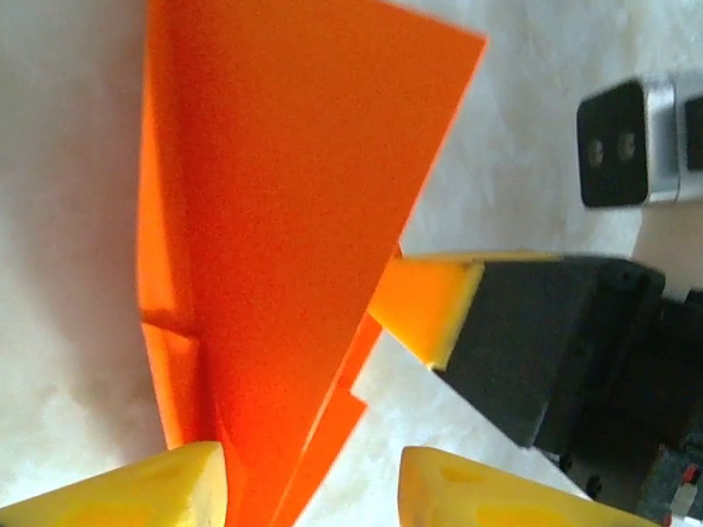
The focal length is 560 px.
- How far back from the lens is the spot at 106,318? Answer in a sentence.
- Seen from the camera, the spot at 106,318 lies at a depth of 5.3 inches.
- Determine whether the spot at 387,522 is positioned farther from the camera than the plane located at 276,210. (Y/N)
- Y.
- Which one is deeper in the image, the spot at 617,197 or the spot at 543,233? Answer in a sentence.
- Between the spot at 543,233 and the spot at 617,197, the one lying at greater depth is the spot at 543,233.
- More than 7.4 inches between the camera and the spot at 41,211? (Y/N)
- N.
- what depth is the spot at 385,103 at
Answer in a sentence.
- The range from the camera to the spot at 385,103 is 4.3 inches.
